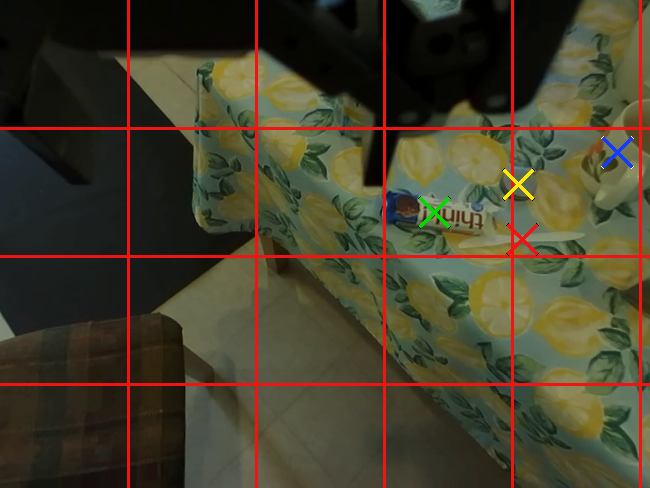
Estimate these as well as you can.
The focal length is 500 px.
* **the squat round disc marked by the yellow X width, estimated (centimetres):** 4.1
